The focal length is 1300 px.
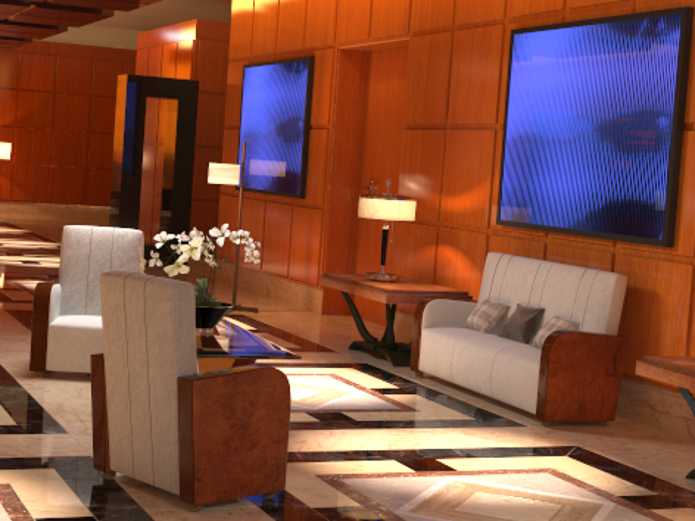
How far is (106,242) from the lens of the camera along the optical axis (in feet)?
28.6

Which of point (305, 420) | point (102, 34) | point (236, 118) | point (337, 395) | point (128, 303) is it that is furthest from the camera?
point (102, 34)

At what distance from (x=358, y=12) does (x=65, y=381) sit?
5479 millimetres

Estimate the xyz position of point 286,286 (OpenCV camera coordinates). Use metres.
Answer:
(-0.65, 0.27, 13.86)

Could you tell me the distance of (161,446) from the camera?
553 centimetres

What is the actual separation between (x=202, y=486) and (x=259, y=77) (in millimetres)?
9617

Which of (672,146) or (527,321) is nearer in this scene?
(672,146)

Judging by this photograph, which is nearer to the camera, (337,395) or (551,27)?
(337,395)

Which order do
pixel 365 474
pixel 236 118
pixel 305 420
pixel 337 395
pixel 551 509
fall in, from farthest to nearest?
pixel 236 118 > pixel 337 395 > pixel 305 420 > pixel 365 474 > pixel 551 509

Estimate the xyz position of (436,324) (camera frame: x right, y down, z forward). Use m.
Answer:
(0.64, 0.46, 9.45)

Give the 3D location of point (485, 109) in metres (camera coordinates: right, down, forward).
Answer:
(1.06, -1.17, 10.14)

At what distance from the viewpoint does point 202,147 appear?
19384 mm

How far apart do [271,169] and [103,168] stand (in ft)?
49.7

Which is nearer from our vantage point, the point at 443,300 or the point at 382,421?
the point at 382,421

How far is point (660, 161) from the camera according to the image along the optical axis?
26.6ft

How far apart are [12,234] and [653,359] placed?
1607 cm

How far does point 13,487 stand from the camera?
561 cm

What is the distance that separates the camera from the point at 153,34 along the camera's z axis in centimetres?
2121

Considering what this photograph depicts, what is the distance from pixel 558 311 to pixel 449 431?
1.43 m

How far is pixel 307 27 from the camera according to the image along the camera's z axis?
1347 centimetres

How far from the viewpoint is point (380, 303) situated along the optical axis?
12528 mm

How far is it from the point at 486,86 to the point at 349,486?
4798 millimetres

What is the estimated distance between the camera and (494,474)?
6.59 metres
